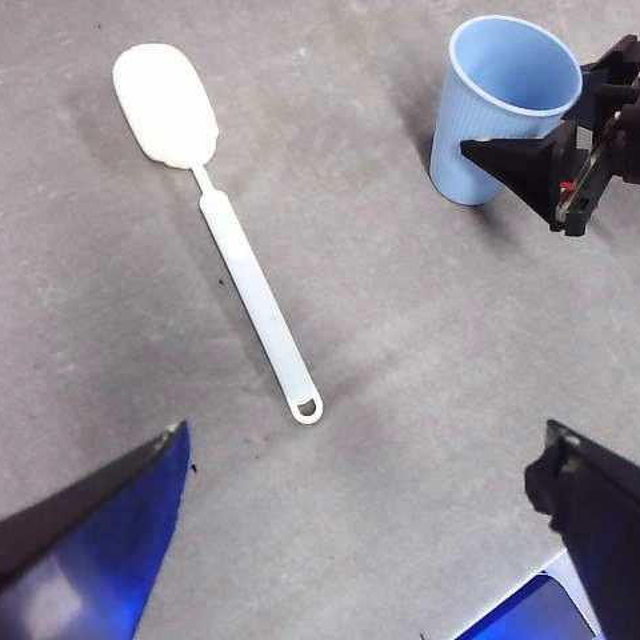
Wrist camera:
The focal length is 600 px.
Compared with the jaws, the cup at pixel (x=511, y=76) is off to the right.
